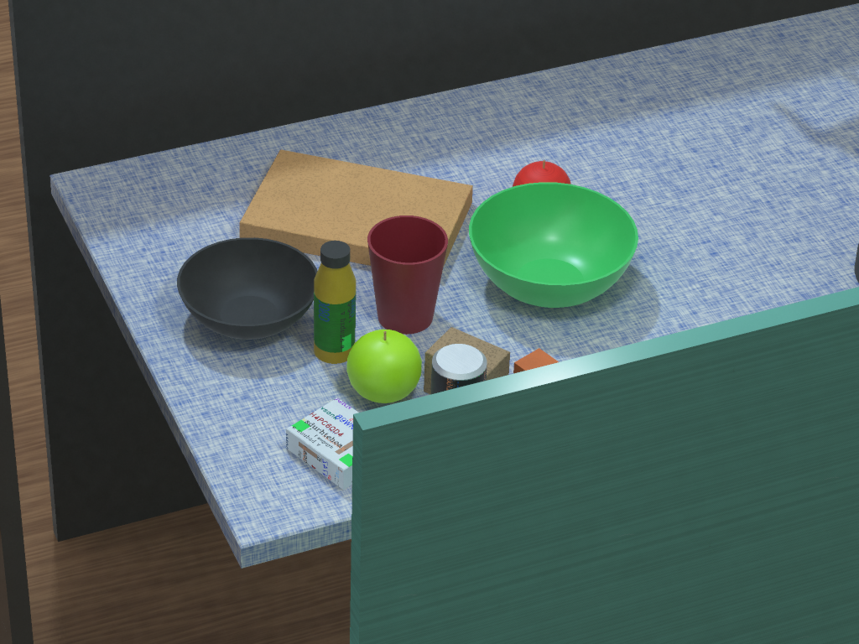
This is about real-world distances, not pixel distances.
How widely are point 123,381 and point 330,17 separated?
55.1 cm

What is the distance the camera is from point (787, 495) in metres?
2.230

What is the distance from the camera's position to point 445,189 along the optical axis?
2894mm

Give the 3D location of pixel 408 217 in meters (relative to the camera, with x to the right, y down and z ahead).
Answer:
(-0.022, -0.109, 2.724)

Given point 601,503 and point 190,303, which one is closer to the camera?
point 601,503

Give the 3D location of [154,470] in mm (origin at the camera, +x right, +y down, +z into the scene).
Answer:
(-356, 193, 3378)

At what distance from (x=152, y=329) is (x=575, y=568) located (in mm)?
717

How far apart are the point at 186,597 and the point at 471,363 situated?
945 millimetres

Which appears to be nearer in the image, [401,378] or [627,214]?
[401,378]

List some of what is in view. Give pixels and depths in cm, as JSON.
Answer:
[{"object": "bowl", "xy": [247, 287], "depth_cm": 277.9}, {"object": "box", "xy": [325, 441], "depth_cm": 256.2}]

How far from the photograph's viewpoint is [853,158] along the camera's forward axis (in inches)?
118.40

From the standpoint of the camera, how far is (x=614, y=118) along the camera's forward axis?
3055mm

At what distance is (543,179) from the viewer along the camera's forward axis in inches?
112.58

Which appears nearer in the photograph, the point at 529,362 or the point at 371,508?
the point at 371,508

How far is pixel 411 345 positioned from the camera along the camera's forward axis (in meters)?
2.628

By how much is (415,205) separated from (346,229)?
3.44 inches

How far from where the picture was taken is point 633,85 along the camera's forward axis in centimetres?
311.0

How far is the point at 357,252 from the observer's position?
281.7cm
